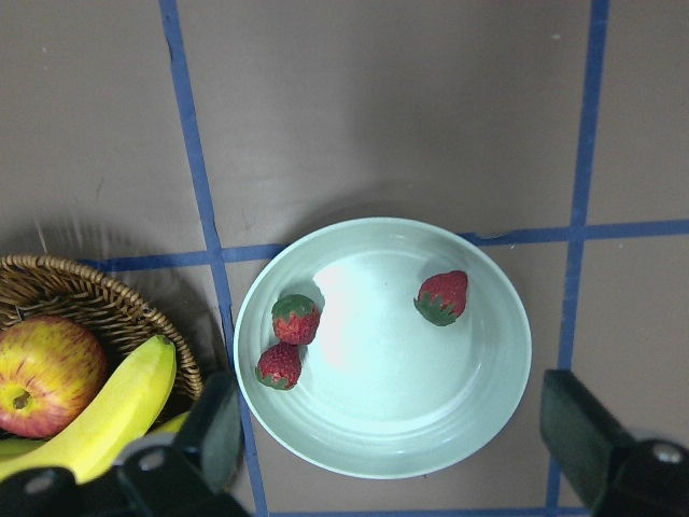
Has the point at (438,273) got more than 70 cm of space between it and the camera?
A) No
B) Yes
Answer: A) No
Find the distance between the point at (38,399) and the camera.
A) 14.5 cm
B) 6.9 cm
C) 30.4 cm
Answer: C) 30.4 cm
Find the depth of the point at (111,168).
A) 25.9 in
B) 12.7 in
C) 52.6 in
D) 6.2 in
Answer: B) 12.7 in
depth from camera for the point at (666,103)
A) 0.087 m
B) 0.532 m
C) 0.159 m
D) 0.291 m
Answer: D) 0.291 m
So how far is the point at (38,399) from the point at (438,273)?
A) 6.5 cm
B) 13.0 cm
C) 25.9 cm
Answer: C) 25.9 cm
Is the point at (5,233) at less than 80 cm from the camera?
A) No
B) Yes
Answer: B) Yes
